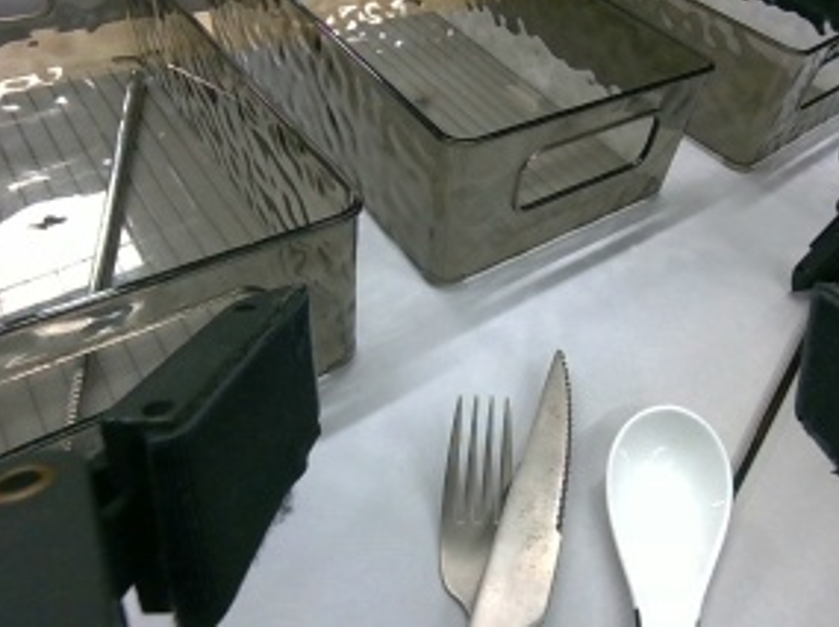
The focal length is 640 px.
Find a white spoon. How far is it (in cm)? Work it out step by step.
Pixel: (666, 472)
Edges: (610, 516), (728, 516)
Apparent span = 728 - 610 = 118 px
True span: about 4.1 cm
Distance = focal length * true span / apparent span = 640 * 4.1 / 118 = 22.2 cm
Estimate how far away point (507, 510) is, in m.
0.203
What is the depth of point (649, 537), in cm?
21.3
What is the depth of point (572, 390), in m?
0.250
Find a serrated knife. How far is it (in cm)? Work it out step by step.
Pixel: (516, 590)
Edges: (511, 487), (562, 502)
Apparent span = sqrt((562 - 511)^2 + (502 - 487)^2) = 53 px
True span: about 1.7 cm
Distance = focal length * true span / apparent span = 640 * 1.7 / 53 = 20.5 cm
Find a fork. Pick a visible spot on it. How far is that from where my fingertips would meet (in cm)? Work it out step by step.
Where the fingertips would meet: at (563, 317), depth: about 11.4 cm
Fork: at (475, 484), depth: about 21.6 cm
Ahead = object depth - fingertip depth = 21.6 - 11.4 = 10.2 cm
Right of the fingertips: about -2.1 cm
Down from the fingertips: about 6.3 cm
Straight-line distance = sqrt(ahead^2 + right^2 + down^2) = sqrt(10.2^2 + (-2.1)^2 + 6.3^2) = 12.2 cm
